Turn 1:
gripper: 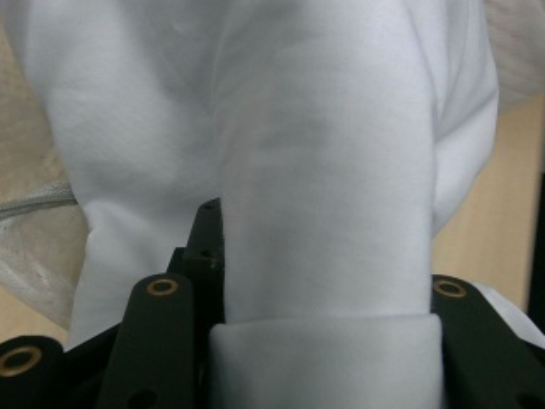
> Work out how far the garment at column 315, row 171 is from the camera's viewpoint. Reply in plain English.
Maybe 0.065 meters.
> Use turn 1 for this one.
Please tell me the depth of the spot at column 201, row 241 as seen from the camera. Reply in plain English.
The depth is 0.093 meters.
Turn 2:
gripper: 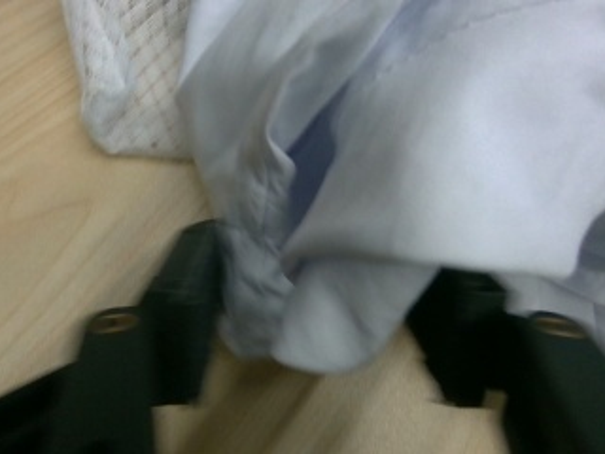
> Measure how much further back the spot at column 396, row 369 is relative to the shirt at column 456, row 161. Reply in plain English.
Roughly 0.060 meters.
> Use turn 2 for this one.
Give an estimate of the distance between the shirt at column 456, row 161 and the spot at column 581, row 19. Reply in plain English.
Best guess: 0.034 meters.
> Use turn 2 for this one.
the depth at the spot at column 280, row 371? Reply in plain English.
Around 0.116 meters.
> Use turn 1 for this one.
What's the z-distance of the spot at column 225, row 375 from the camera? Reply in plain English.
It's 0.063 meters away.
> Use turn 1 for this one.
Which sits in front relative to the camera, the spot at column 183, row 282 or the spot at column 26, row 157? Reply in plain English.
That's the spot at column 183, row 282.
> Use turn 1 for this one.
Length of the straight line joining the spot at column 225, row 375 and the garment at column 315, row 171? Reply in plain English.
About 0.039 meters.
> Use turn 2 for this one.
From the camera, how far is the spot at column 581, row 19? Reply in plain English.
0.070 meters or so.
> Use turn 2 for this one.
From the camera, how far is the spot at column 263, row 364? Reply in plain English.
It's roughly 0.116 meters from the lens.
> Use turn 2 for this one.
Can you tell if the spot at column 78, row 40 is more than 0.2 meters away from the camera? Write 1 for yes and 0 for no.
0
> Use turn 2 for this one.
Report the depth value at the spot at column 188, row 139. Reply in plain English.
About 0.111 meters.
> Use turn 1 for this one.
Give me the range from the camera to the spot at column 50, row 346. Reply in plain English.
It's 0.061 meters away.
